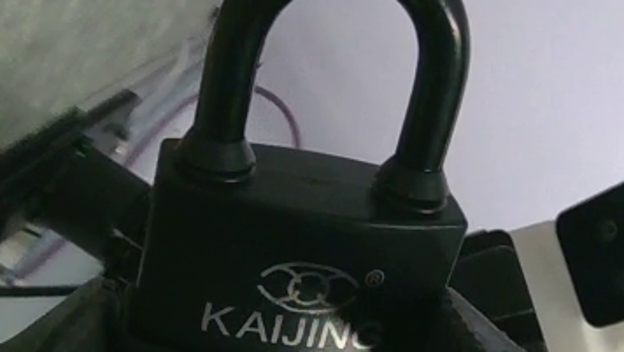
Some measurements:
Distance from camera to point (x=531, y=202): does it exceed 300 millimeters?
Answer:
yes
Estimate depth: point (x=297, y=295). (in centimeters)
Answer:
12.0
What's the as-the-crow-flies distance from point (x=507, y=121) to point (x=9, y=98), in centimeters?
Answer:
45.5
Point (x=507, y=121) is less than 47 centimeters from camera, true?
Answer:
no
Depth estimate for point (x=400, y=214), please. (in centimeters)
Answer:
12.4
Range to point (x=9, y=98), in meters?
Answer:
0.406
